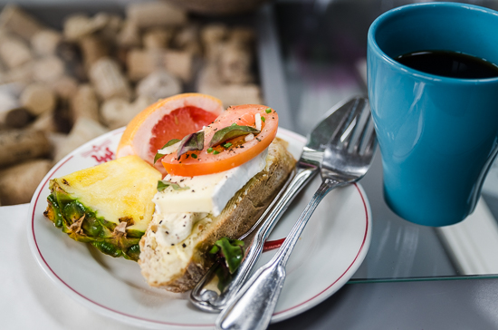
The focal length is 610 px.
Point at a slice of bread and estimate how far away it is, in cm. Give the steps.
Position in the image: (213, 228)
Opposite edges: (149, 283), (294, 160)
Size in the image = √((294 − 149)² + (283 − 160)²) = 190 px
Physical size ≈ 9.7 cm
Depth = focal length × physical size ÷ size in the image = 610 × 9.7 ÷ 190 = 31.1 cm
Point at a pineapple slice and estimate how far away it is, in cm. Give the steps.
Position in the image: (106, 205)
Opposite edges: (45, 216), (153, 196)
Size in the image = √((153 − 45)² + (216 − 196)²) = 110 px
Physical size ≈ 5.8 cm
Depth = focal length × physical size ÷ size in the image = 610 × 5.8 ÷ 110 = 32.2 cm
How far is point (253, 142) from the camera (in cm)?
32.6
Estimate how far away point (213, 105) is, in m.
0.382
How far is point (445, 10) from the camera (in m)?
0.327
